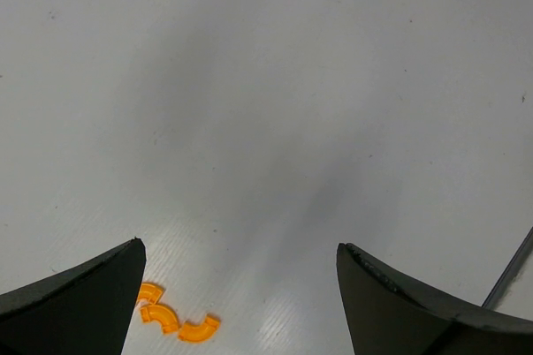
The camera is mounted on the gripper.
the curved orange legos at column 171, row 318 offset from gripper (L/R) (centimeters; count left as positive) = 7.7
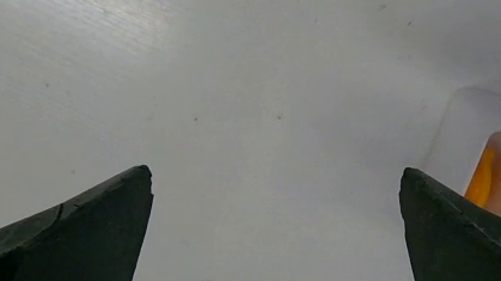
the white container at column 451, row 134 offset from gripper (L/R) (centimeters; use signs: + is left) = -10.5
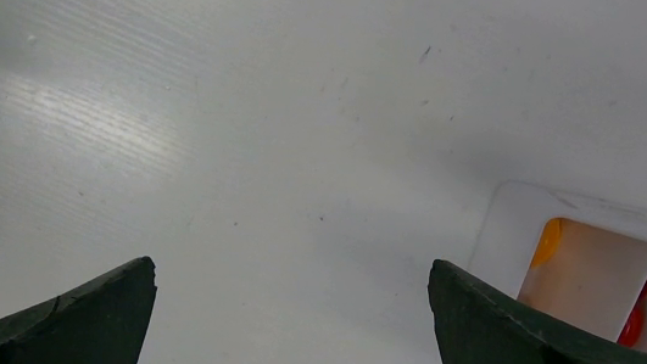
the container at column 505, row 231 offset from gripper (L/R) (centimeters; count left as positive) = -12.4
